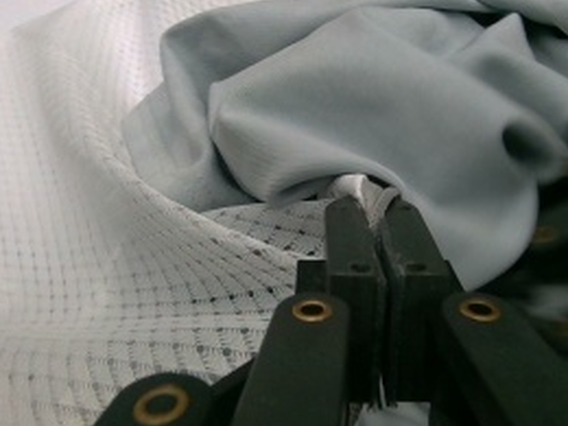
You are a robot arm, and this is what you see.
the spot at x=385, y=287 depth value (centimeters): 8.0
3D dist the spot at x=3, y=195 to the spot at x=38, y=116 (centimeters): 5.3
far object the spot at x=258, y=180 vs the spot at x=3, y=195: spot at x=3, y=195
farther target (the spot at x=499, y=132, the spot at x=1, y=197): spot at x=1, y=197
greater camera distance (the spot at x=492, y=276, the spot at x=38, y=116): spot at x=38, y=116
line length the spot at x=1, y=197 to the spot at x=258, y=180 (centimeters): 14.2
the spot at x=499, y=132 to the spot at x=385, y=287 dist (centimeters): 6.1
